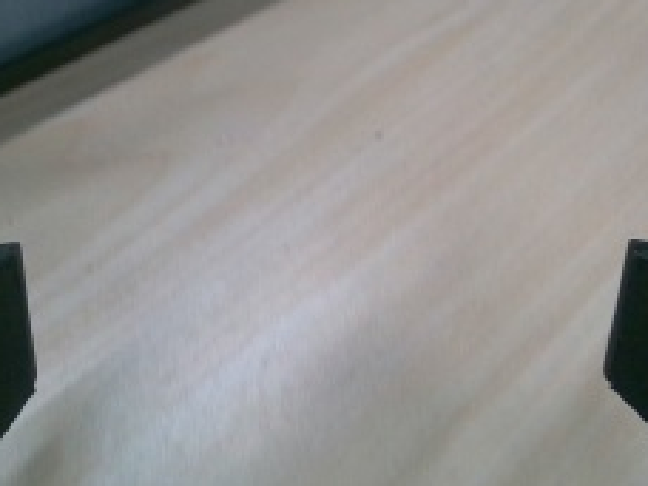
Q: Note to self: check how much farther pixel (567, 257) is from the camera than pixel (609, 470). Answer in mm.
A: 27 mm
